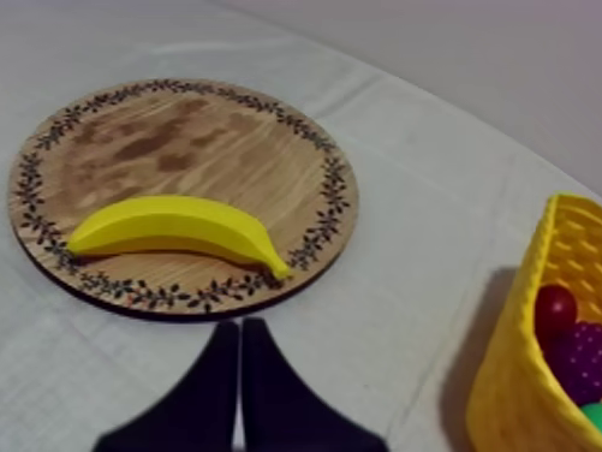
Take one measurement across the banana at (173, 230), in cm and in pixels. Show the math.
Real size ≈ 12.8 cm
Edge pixels: (84, 220), (271, 242)
Apparent size = √((271 − 84)² + (242 − 220)²) = 188 px
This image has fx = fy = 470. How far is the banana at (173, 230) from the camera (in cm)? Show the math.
Depth = focal length × real size / apparent size = 470 × 12.8 / 188 = 32.0 cm
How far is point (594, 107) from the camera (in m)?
0.47
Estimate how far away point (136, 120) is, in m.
0.45
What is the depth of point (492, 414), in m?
0.23
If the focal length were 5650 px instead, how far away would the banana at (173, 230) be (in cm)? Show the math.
Depth = focal length × real size / apparent size = 5650 × 12.8 / 188 = 384.7 cm
